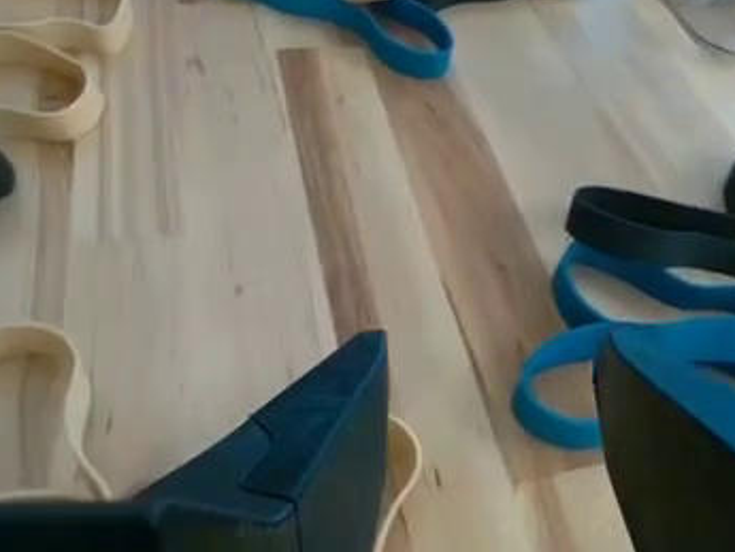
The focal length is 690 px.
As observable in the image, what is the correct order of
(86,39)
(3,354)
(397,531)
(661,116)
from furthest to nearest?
1. (661,116)
2. (86,39)
3. (3,354)
4. (397,531)

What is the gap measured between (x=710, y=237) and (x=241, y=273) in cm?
18.4

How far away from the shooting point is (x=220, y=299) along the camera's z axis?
0.815ft

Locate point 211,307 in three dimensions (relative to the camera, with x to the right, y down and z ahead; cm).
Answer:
(-5.3, 1.1, 24.6)

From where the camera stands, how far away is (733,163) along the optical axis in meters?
0.312

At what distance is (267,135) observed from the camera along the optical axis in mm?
301

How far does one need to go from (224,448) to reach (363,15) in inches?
12.31

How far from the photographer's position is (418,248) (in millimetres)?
271

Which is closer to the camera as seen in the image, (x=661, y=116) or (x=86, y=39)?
(x=86, y=39)

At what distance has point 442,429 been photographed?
0.743ft

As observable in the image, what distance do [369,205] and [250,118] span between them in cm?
7.1

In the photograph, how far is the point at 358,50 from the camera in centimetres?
34.5

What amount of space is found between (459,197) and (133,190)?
130 millimetres

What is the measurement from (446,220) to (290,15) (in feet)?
0.501

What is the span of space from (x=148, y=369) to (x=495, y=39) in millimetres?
250

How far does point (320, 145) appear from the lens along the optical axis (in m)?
0.300

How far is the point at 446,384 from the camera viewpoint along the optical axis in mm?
236

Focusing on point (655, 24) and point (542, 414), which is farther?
point (655, 24)

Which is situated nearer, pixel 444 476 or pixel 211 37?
pixel 444 476

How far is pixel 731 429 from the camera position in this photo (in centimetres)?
6.9

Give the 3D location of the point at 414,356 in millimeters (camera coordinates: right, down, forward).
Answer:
(17, 28, 242)

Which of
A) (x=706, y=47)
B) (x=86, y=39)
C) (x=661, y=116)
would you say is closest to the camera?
(x=86, y=39)

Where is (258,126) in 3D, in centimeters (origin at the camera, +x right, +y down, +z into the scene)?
(-4.7, -6.5, 30.3)
